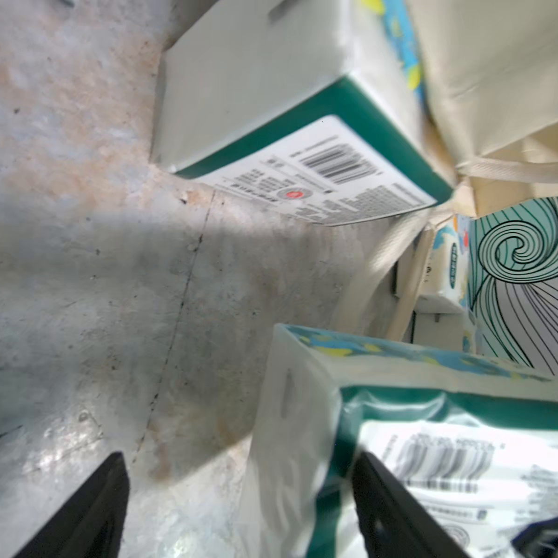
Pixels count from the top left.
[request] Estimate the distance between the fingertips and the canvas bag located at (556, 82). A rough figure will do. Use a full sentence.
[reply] The canvas bag located at (556, 82) is located 6 inches from the end effector's fingertips.
